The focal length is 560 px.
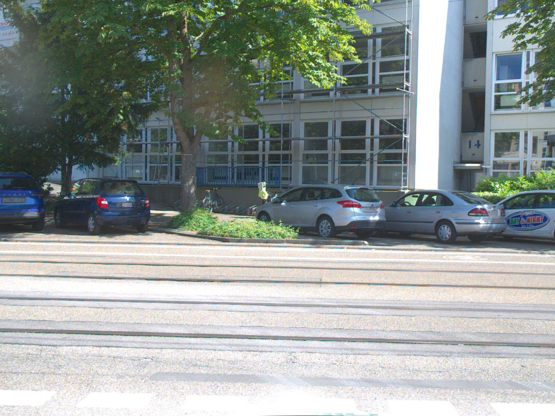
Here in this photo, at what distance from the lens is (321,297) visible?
724cm

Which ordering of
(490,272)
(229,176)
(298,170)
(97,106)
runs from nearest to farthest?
(490,272) → (97,106) → (298,170) → (229,176)

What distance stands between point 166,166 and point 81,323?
24465mm

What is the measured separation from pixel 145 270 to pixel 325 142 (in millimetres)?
19427

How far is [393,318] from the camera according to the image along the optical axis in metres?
6.18

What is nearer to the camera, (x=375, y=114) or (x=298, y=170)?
(x=375, y=114)

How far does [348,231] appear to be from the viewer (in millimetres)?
14911

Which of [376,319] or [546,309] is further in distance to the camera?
[546,309]

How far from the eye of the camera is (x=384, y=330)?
18.6 ft

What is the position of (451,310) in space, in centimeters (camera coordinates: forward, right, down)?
(661, 209, 117)

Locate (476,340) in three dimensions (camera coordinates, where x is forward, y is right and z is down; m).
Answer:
(5.33, 1.92, 1.22)

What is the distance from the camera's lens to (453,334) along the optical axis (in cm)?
558

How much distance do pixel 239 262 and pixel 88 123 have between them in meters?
12.4

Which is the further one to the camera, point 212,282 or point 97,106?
point 97,106

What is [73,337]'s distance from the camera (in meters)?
5.41

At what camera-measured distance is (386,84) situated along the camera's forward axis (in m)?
23.9

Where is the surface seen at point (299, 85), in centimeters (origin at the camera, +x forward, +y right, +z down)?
(2563, 99, -537)

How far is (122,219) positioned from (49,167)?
7.82 meters

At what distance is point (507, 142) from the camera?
32449mm

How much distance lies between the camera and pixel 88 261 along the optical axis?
10.5 meters

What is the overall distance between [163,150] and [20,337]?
26.9m

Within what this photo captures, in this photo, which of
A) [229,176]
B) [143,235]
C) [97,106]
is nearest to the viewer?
[143,235]

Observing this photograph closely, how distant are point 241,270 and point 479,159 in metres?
22.8
